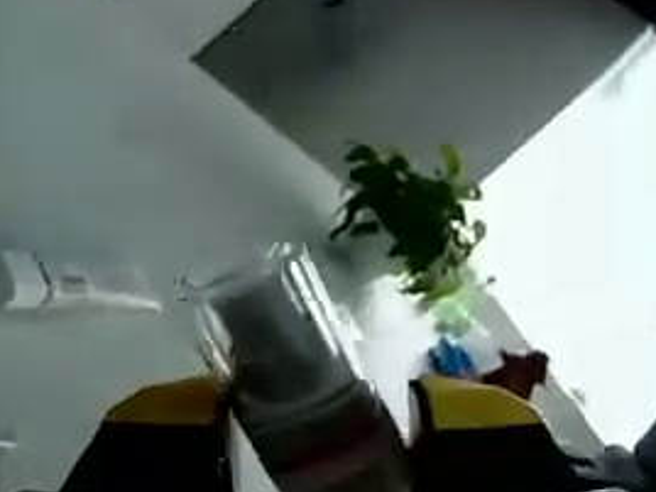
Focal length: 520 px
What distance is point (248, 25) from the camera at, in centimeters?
373.3 cm
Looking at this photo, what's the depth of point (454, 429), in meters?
0.096 m
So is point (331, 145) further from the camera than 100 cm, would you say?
yes
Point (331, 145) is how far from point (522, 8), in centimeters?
147.7 cm
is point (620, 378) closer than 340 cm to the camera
yes
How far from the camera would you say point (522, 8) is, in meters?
2.776 m
